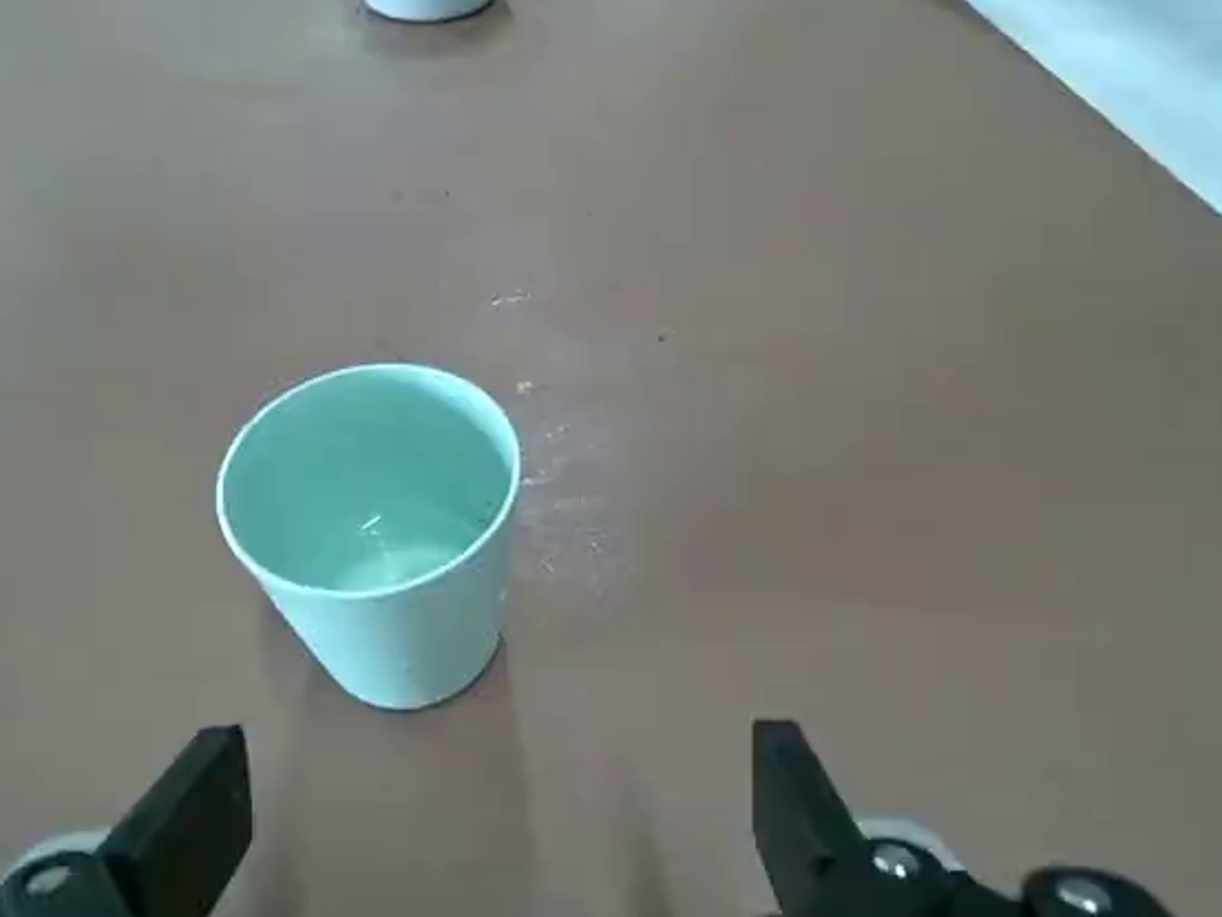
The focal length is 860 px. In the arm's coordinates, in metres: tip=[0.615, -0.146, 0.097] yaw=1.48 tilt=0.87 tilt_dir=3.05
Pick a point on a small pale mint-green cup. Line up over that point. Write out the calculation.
Small pale mint-green cup: pixel (367, 485)
Where the gripper would land: (527, 885)
Error right in the picture ≈ -0.051 m
Error up in the picture ≈ 0.107 m
Picture right, in the arm's axes = (cos(yaw), sin(yaw)) = (cos(1.48), sin(1.48)) = (0.091, 0.996)
Picture up, in the arm's axes = (-sin(yaw), cos(yaw)) = (-0.996, 0.091)
Move = error right × picture right + error up × picture up = -0.051 × (0.091, 0.996) + 0.107 × (-0.996, 0.091) = (-0.111, -0.041) m
Goal = tip + move = (0.615, -0.146) + (-0.111, -0.041) = (0.504, -0.187) m
Length of the move = √((-0.111)² + (-0.041)²) = 0.118 m
Already lined up (within 0.02 m)? 0.118 ≥ 0.02, so no
